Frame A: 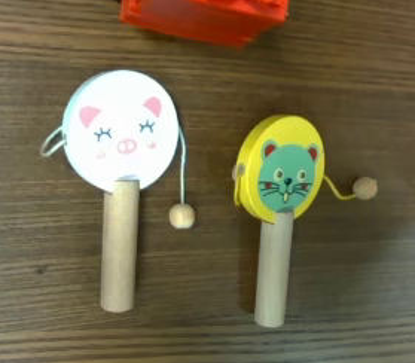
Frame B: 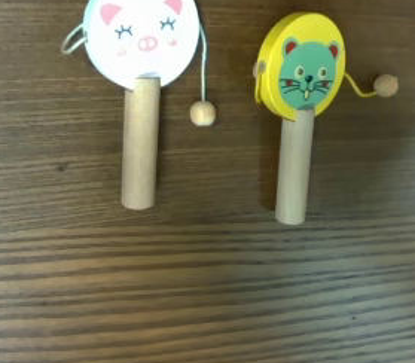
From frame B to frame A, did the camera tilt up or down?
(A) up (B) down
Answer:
(A) up
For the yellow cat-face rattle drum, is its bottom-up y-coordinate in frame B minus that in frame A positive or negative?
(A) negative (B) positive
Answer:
(B) positive
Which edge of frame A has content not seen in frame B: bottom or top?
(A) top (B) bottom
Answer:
(A) top
